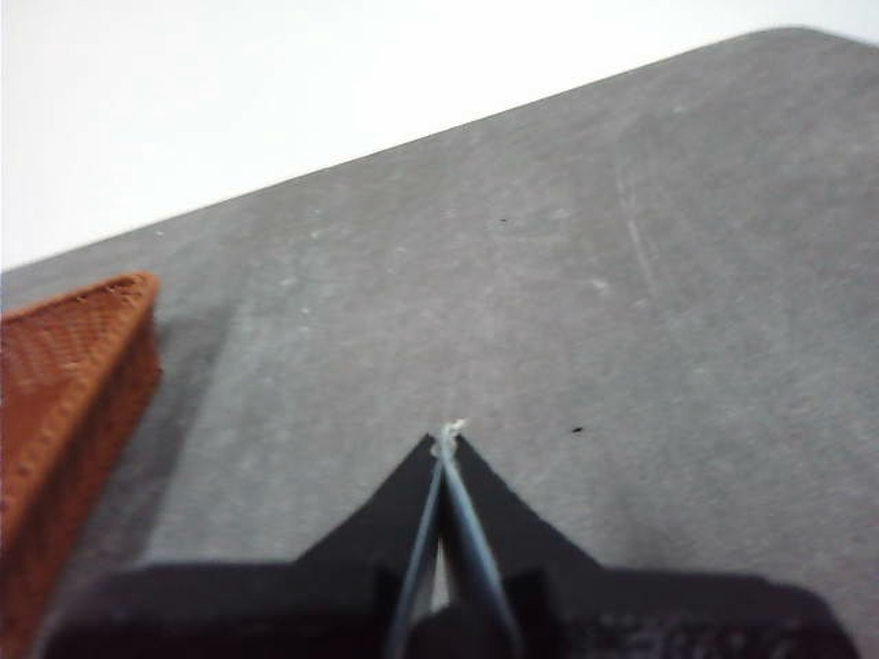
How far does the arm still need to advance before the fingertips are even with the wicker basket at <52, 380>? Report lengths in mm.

311

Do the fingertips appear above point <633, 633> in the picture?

yes

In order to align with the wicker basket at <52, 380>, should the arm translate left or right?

left

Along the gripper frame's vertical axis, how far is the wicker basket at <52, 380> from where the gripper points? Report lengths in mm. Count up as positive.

-131

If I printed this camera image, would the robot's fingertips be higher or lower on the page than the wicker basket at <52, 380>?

lower

